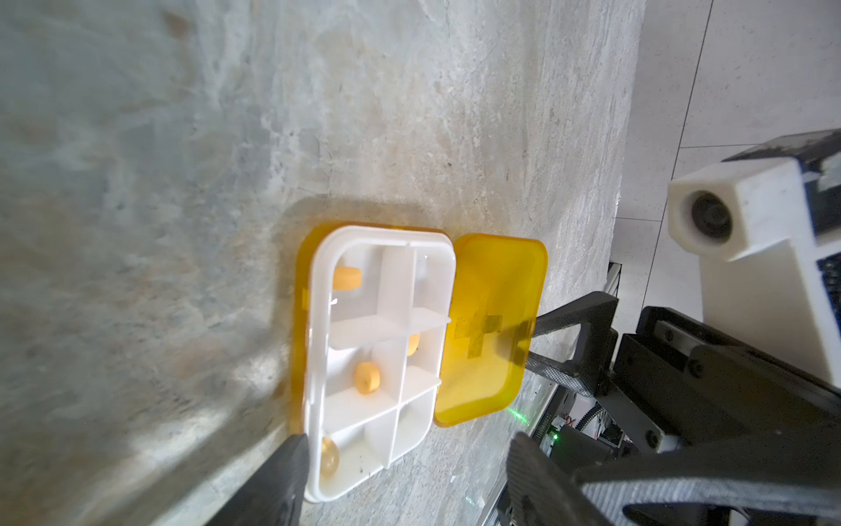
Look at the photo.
Where does the white tray at column 363, row 322 lie vertically with respect to the gripper's line of approach, according to the wrist camera in mm?
Jog 26 mm up.
Relative to the gripper, is the white tray at column 363, row 322 on the left?
Yes
How far ahead of the fingertips, along the gripper's axis, is the yellow-green lid at column 474, row 353 in mm?
Around 64 mm forward.
How much does the wrist need to advance for the fingertips to be even with the white tray at column 363, row 322 in mm?
About 25 mm.
Should the TCP slide left or right to align with the yellow-green lid at column 474, row 353?
The answer is right.
